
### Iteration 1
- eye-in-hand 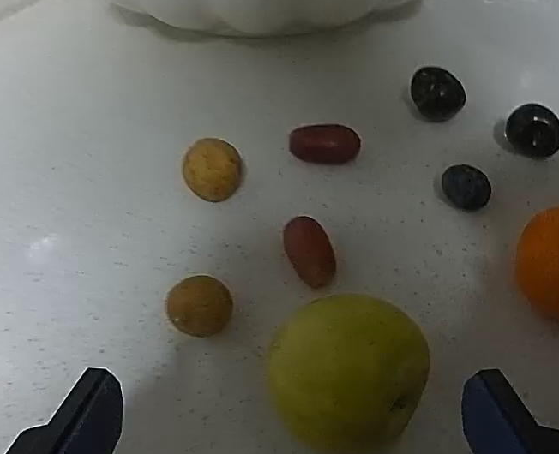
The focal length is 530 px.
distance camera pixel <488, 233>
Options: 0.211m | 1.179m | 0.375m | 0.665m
0.211m


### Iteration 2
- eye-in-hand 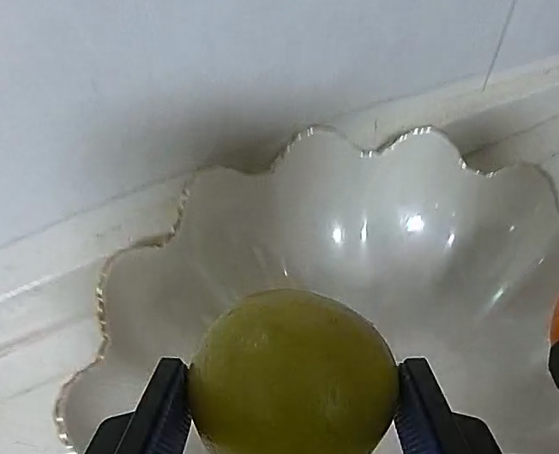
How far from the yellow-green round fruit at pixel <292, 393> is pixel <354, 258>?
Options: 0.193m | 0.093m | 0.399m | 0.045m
0.193m

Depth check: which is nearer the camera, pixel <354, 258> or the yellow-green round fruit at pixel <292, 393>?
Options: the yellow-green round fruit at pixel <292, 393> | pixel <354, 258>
the yellow-green round fruit at pixel <292, 393>

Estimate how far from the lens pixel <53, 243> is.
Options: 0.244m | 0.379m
0.244m


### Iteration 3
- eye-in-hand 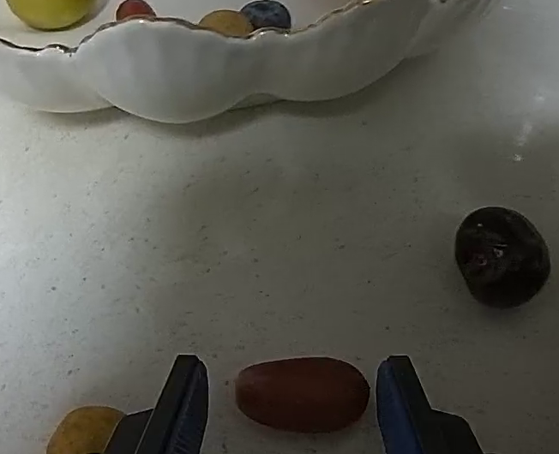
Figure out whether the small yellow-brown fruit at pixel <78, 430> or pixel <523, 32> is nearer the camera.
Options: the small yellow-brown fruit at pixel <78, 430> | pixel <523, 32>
the small yellow-brown fruit at pixel <78, 430>

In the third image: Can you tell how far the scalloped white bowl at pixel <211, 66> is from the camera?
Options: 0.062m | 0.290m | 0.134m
0.134m

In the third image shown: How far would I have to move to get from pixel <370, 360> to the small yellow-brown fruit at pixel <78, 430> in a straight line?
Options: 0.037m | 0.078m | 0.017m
0.078m

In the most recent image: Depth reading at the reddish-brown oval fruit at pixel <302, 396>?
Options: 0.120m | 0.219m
0.120m

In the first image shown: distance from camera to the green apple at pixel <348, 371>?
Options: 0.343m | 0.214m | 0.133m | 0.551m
0.133m

